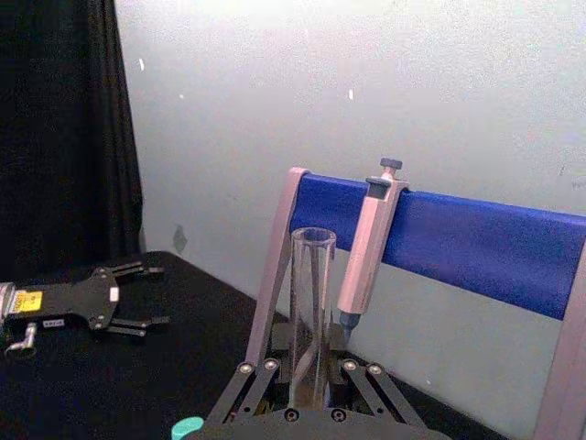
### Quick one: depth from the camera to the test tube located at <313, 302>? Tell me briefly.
It's 133 mm away.

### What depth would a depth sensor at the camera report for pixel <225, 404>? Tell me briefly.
Pixel <225, 404> sits about 116 mm away.

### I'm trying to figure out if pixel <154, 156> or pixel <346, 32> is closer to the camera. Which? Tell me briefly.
pixel <346, 32>

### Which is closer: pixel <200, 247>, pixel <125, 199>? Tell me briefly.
Should be pixel <200, 247>.

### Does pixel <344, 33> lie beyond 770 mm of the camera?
no

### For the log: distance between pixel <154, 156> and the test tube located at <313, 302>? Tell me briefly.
My estimate is 847 mm.

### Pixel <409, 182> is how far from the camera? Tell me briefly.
The depth is 429 mm.

